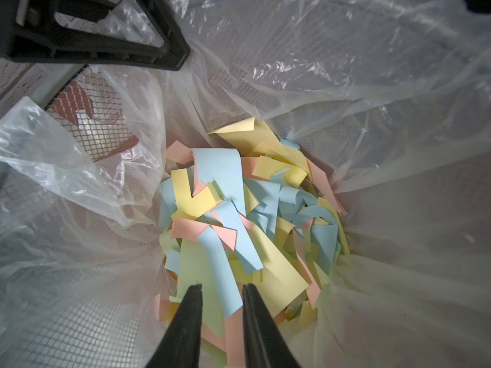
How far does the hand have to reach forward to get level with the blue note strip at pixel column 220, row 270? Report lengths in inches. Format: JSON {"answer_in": 2.2}
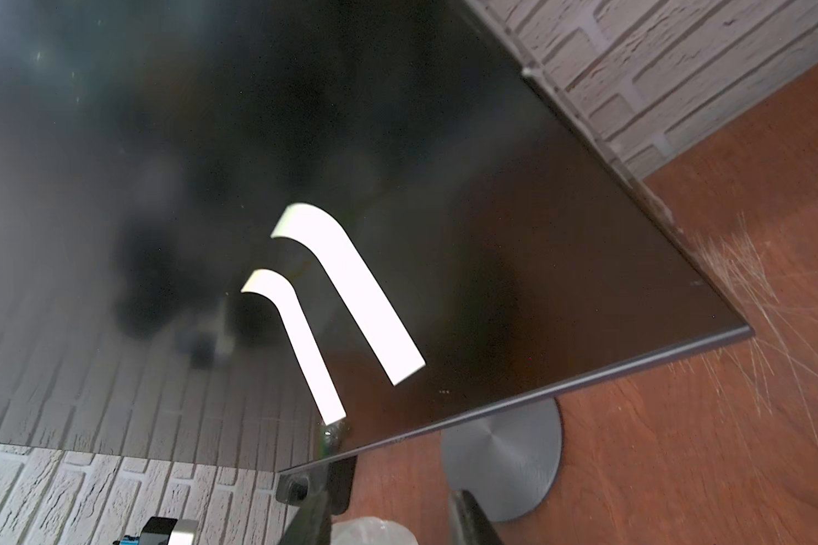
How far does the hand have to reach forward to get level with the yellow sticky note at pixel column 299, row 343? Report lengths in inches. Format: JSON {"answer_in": 3.2}
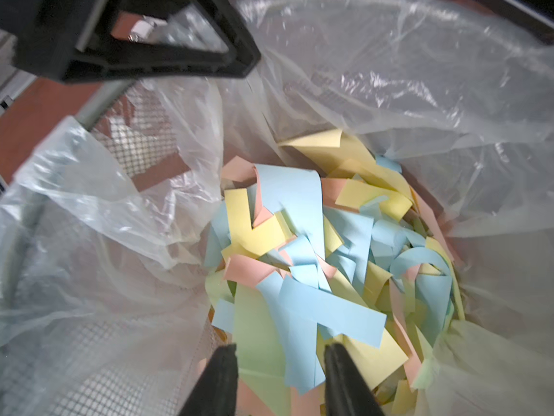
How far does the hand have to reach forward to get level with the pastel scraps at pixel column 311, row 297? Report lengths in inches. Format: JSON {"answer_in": 3.8}
